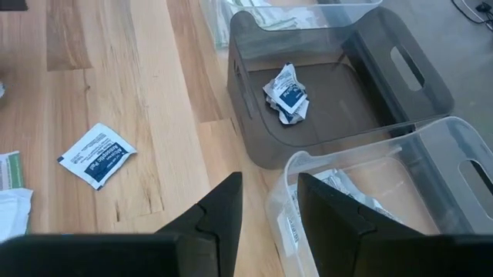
The distance separating the small white packet at [95, 158] from the fingertips is 18.4 centimetres.
